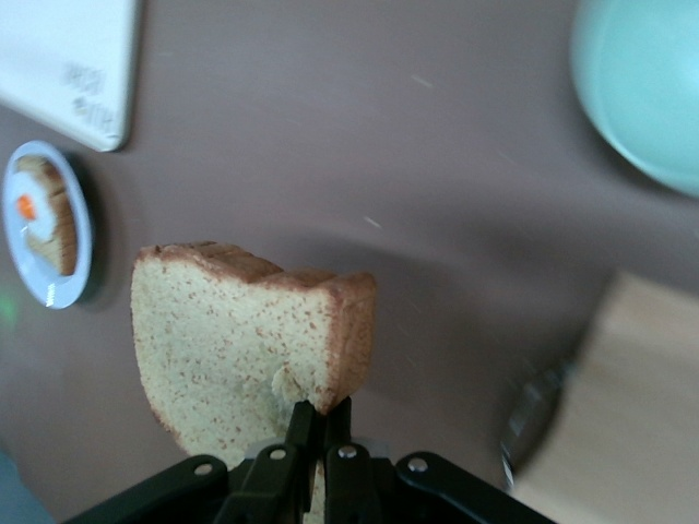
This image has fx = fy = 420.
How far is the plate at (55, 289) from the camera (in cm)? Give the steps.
True size ≈ 21.6 cm
Edge pixels: (27, 143), (68, 305)
Apparent size = sqrt((68 - 27)^2 + (305 - 143)^2) = 167 px
Distance from the camera = focal length * true size / apparent size = 420 * 21.6 / 167 = 54.3 cm
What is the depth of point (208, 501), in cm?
10.4
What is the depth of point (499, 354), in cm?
29.6
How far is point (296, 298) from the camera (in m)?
0.14
